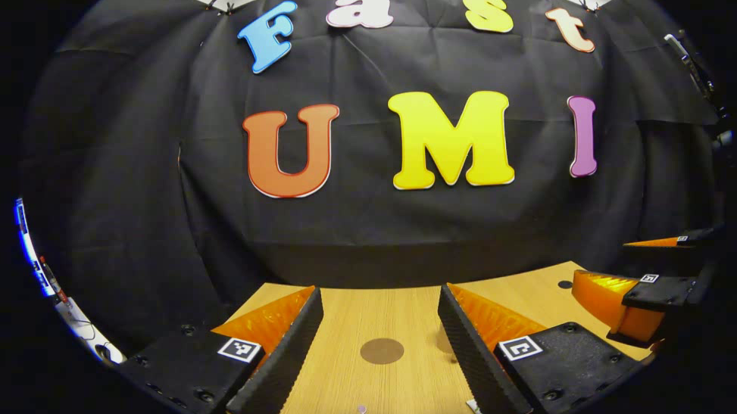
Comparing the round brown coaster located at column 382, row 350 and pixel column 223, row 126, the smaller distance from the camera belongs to the round brown coaster located at column 382, row 350.
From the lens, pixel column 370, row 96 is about 54.8 centimetres away.
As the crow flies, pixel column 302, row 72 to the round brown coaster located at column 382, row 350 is 77.0 centimetres.
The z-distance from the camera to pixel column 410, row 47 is 51.5 centimetres.
